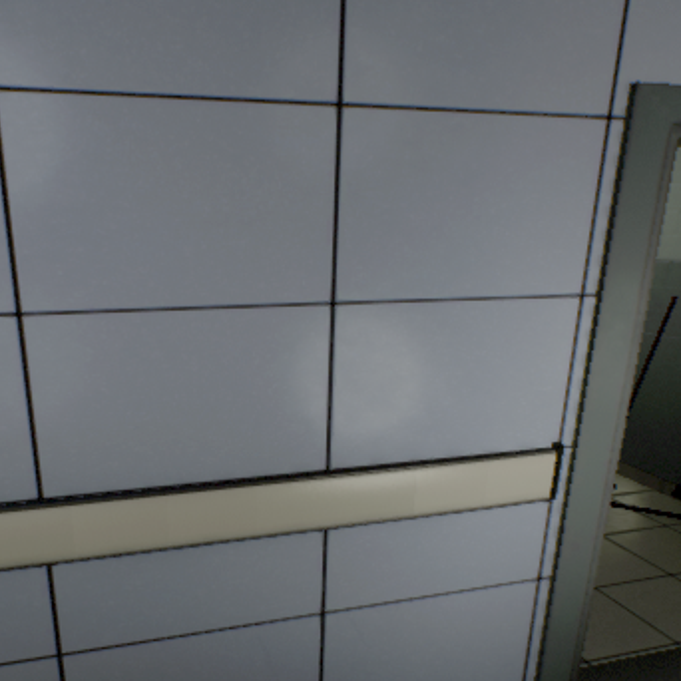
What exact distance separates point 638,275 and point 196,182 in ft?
4.51

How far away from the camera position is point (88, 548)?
5.12 ft

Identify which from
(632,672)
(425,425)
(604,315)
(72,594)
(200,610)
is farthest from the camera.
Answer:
(632,672)

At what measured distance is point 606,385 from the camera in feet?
7.15

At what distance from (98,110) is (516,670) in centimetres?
227

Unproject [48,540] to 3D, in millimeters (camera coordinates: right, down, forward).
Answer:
(-762, 520, 1516)

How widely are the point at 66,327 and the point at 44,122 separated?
460 mm

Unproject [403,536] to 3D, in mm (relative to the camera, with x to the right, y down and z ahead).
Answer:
(195, 636, 2015)

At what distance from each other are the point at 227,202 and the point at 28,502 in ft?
3.01

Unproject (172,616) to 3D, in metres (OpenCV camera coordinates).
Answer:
(-0.50, 0.82, 1.75)

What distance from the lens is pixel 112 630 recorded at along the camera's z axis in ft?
5.51

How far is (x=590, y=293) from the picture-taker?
6.98 ft

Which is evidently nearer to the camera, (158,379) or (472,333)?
(158,379)

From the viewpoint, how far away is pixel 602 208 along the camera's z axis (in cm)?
209

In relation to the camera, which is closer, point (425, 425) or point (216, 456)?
point (216, 456)

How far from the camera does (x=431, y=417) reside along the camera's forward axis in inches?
78.0

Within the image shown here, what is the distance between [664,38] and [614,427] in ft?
3.67

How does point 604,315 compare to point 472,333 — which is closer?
point 472,333

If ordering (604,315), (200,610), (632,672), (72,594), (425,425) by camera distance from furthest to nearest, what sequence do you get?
(632,672), (604,315), (425,425), (200,610), (72,594)

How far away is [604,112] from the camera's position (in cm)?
203

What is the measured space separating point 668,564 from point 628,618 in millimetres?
745

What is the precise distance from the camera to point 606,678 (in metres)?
2.66

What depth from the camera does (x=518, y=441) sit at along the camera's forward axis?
2.12 m
